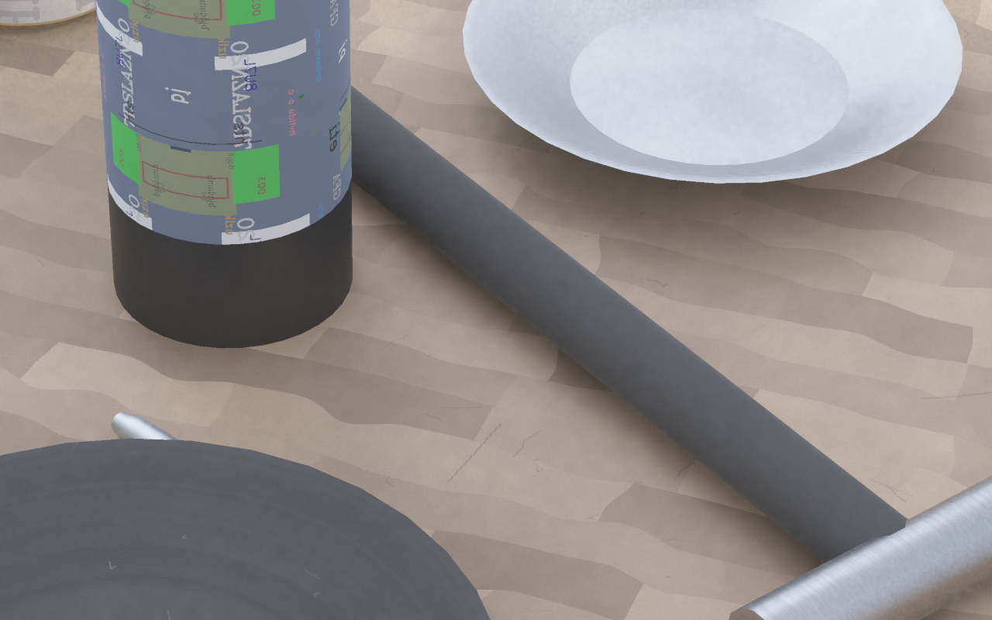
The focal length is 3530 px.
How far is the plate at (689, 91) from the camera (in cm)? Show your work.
Actual span: about 15.6 cm
Edge pixels: (484, 91), (953, 91)
Span in the image = 953 - 484 = 469 px
Depth = focal length * actual span / span in the image = 3530 * 15.6 / 469 = 117.4 cm
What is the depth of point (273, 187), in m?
1.061
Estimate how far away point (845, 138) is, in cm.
117.5
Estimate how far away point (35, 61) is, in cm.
122.0
